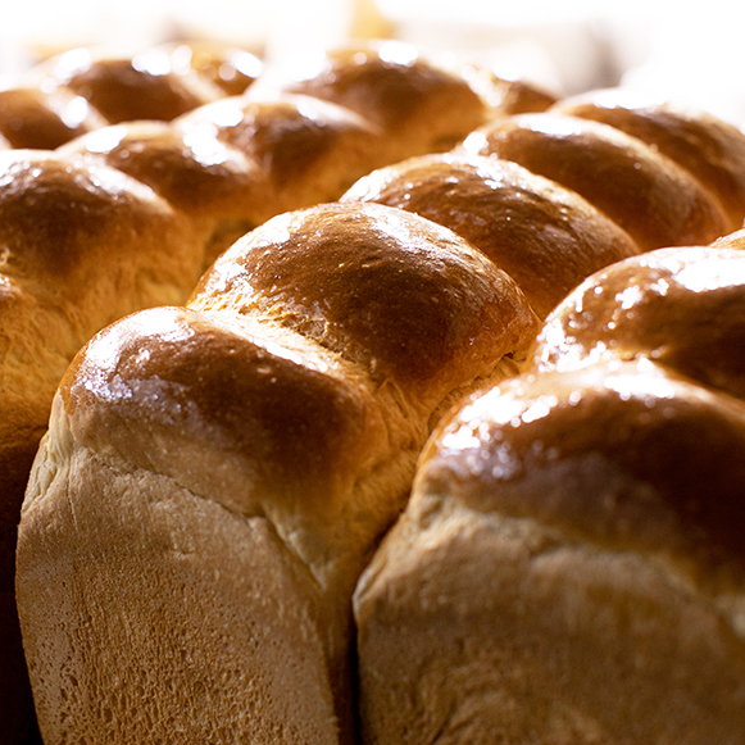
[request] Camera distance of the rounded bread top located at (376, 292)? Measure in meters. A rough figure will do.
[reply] About 0.54 m
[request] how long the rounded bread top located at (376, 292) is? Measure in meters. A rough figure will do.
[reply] About 0.12 m
